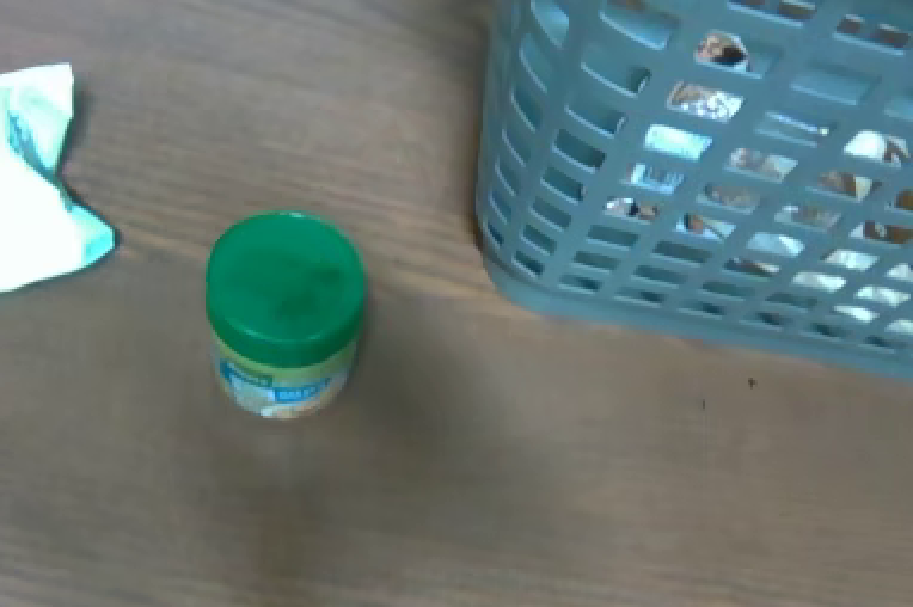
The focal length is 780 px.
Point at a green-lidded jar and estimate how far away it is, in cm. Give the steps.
Position in the image: (285, 264)
Opposite edges: (285, 213), (285, 417)
Size in pixels = 417 − 213 = 204 px
Real size ≈ 9.4 cm
Distance from the camera = focal length × real size / size in pixels = 780 × 9.4 / 204 = 35.9 cm
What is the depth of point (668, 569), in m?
0.40
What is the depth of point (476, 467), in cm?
39.7
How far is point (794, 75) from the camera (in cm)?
25.7
